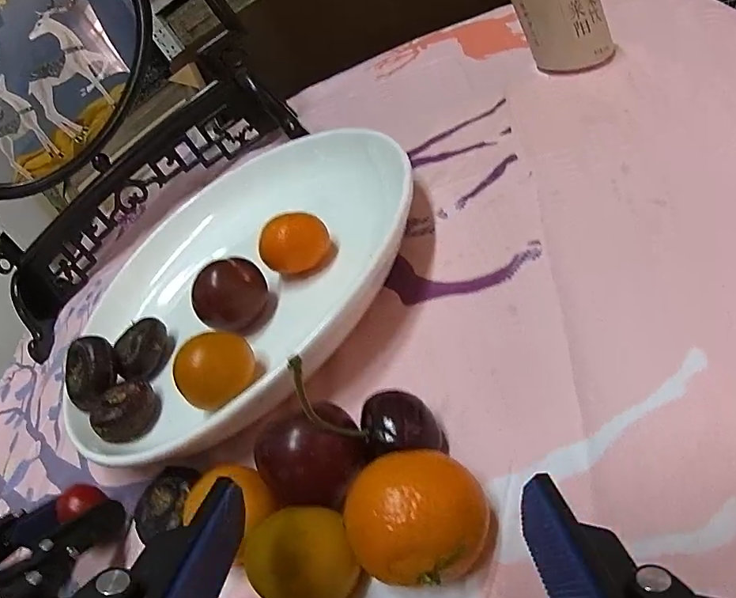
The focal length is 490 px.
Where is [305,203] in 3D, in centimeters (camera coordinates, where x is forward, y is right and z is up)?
(32.3, -4.2, 6.5)

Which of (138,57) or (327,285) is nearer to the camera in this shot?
(327,285)

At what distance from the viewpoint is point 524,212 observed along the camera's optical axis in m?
0.221

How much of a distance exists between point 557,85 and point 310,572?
0.326 metres

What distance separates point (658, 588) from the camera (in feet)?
0.203

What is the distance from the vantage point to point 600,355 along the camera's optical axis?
0.151 metres

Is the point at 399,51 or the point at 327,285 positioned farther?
the point at 399,51

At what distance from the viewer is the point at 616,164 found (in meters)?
0.212

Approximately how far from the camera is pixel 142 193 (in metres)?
0.494

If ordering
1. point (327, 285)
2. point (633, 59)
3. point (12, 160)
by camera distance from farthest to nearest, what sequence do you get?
1. point (12, 160)
2. point (633, 59)
3. point (327, 285)

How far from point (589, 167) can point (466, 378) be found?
0.427 ft

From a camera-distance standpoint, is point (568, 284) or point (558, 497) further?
point (568, 284)

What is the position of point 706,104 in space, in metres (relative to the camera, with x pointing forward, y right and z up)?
(0.210, 0.186, 0.117)

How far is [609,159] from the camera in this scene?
0.714ft

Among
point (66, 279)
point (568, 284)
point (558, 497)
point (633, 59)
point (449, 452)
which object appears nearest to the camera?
point (558, 497)

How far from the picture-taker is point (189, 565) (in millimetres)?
78

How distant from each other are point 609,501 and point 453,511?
47 mm

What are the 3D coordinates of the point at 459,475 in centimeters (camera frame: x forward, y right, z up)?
(12.3, 2.5, -4.7)

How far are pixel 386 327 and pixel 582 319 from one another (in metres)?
0.088

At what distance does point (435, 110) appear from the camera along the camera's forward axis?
0.355m

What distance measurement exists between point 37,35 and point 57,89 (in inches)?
2.68

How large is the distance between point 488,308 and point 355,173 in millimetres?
144

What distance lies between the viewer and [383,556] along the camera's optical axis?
113 millimetres
